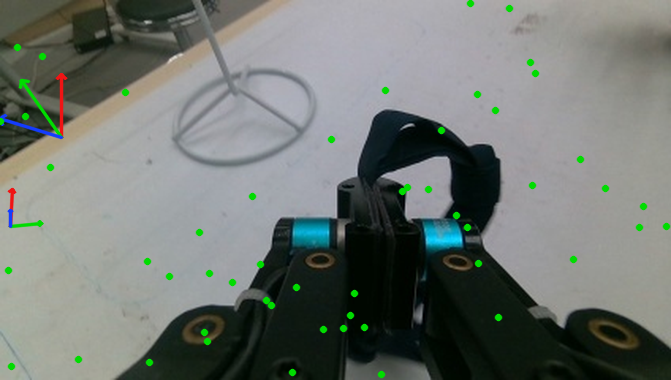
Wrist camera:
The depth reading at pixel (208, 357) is 0.051 m.
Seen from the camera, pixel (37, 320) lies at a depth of 0.223 m.
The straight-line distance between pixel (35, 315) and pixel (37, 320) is 0.004 m.
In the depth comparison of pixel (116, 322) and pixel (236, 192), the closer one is pixel (116, 322).
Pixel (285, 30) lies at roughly 0.425 m from the camera.
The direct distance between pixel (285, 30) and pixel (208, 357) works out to 0.438 m.
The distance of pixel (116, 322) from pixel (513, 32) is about 0.454 m.
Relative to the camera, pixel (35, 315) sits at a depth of 0.225 m.
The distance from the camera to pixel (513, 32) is 0.378 m.
